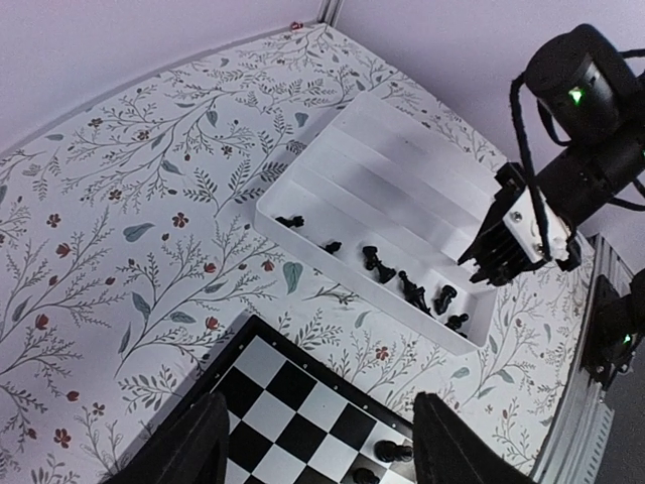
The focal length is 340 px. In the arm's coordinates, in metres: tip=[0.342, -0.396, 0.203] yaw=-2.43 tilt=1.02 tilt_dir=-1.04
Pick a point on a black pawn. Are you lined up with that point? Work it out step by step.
Black pawn: pixel (386, 451)
Going straight down, the gripper lands at: (259, 419)
Error right in the image ≈ 0.105 m
Error up in the image ≈ -0.028 m
Image right, in the arm's axes = (cos(yaw), sin(yaw)) = (cos(-2.43), sin(-2.43)) = (-0.757, -0.653)
Image up, in the arm's axes = (-sin(yaw), cos(yaw)) = (0.653, -0.757)
Move = error right · image right + error up · image up = 0.105 · (-0.757, -0.653) + (-0.028) · (0.653, -0.757) = (-0.098, -0.047) m
Target = tip + move = (0.342, -0.396) + (-0.098, -0.047) = (0.244, -0.443) m
Distance to move = √((-0.098)² + (-0.047)²) = 0.109 m
Lined up (within 0.02 m)? 0.109 ≥ 0.02, so no
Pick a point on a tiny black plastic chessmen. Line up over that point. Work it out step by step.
Tiny black plastic chessmen: pixel (448, 292)
Going straight down, the gripper lands at: (259, 419)
Error right in the image ≈ 0.191 m
Error up in the image ≈ 0.127 m
Image right, in the arm's axes = (cos(yaw), sin(yaw)) = (cos(-2.43), sin(-2.43)) = (-0.757, -0.653)
Image up, in the arm's axes = (-sin(yaw), cos(yaw)) = (0.653, -0.757)
Move = error right · image right + error up · image up = 0.191 · (-0.757, -0.653) + 0.127 · (0.653, -0.757) = (-0.062, -0.221) m
Target = tip + move = (0.342, -0.396) + (-0.062, -0.221) = (0.280, -0.617) m
Distance to move = √((-0.062)² + (-0.221)²) = 0.230 m
Lined up already (within 0.02 m)? 0.230 ≥ 0.02, so no
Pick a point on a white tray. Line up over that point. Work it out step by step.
White tray: pixel (379, 182)
Going straight down, the gripper lands at: (259, 419)
Error right in the image ≈ 0.123 m
Error up in the image ≈ 0.264 m
Image right, in the arm's axes = (cos(yaw), sin(yaw)) = (cos(-2.43), sin(-2.43)) = (-0.757, -0.653)
Image up, in the arm's axes = (-sin(yaw), cos(yaw)) = (0.653, -0.757)
Move = error right · image right + error up · image up = 0.123 · (-0.757, -0.653) + 0.264 · (0.653, -0.757) = (0.079, -0.280) m
Target = tip + move = (0.342, -0.396) + (0.079, -0.280) = (0.421, -0.676) m
Distance to move = √(0.079² + (-0.280)²) = 0.291 m
Lined up already (within 0.02 m)? 0.291 ≥ 0.02, so no
